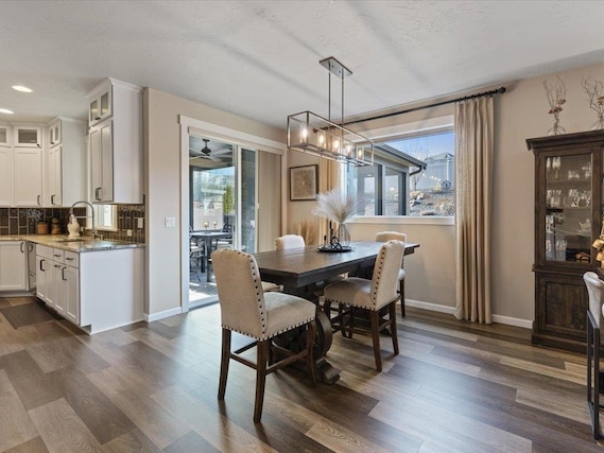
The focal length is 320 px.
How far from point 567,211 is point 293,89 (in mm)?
3071

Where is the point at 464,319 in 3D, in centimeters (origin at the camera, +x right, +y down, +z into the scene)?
(190, 109, 360)

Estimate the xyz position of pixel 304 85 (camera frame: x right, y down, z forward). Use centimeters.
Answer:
(3, -157, 353)

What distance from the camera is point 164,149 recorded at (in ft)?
12.5

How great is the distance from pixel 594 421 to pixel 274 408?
184 cm

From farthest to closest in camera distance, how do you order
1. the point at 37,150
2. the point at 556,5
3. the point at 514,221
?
the point at 37,150 > the point at 514,221 > the point at 556,5

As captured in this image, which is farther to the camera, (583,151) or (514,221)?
(514,221)

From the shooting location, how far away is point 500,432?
1746 mm

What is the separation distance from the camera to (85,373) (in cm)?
253

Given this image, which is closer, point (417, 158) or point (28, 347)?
point (28, 347)

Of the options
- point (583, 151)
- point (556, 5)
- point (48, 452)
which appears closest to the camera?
point (48, 452)

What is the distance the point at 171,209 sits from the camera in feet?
12.8

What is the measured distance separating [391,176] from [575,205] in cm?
216

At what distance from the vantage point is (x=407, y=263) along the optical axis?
4.18 metres

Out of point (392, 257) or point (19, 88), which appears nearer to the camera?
point (392, 257)

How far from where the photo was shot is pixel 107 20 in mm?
2423

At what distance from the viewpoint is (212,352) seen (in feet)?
9.45

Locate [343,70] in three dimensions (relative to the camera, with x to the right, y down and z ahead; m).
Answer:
(0.41, -1.53, 3.08)

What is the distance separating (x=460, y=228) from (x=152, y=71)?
12.2ft

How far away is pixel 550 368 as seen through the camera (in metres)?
2.44

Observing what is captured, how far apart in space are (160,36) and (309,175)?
2868 mm

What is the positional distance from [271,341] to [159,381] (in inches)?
33.7

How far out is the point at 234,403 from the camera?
2.11 m
